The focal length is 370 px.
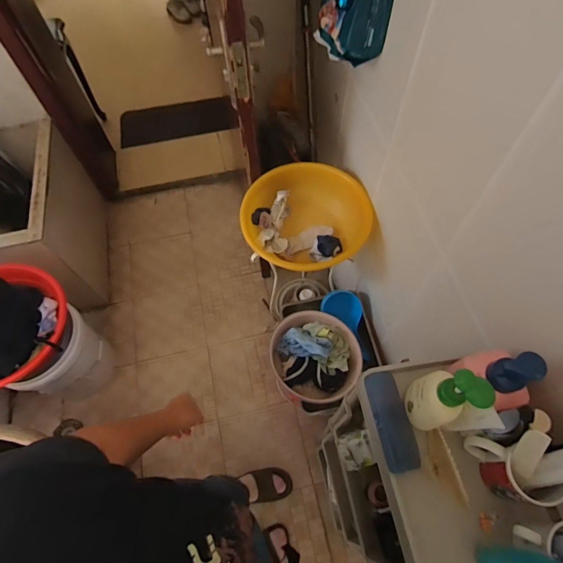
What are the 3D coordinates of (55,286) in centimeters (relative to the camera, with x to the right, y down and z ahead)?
(-77.6, 1.7, 128.0)

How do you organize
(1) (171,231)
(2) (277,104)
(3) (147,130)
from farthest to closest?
(3) (147,130) → (1) (171,231) → (2) (277,104)

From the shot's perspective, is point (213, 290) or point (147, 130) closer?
point (213, 290)

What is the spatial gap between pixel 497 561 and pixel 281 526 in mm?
985

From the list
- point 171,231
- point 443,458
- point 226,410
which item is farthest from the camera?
point 171,231

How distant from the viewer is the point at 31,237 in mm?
1289

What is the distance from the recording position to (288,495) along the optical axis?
4.417 ft

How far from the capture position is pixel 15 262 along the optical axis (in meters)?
1.295

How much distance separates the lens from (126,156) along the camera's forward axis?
7.095 ft

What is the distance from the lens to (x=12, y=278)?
1.262 meters

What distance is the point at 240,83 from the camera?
2.782 feet

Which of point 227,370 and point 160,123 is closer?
point 227,370

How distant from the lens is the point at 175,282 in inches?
70.14

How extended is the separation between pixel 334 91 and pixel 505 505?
1.144m

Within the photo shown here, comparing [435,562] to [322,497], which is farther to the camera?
[322,497]

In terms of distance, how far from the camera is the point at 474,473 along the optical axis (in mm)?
578

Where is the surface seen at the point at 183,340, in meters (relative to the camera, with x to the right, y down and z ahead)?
(-0.436, 0.262, 1.655)

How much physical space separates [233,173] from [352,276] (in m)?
0.974

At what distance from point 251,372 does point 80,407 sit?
2.392 feet

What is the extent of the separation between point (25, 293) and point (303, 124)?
45.48 inches

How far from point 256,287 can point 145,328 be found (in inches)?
21.05

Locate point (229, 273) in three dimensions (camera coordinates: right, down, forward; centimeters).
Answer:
(-24.6, -4.0, 177.2)

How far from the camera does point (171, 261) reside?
5.982 ft
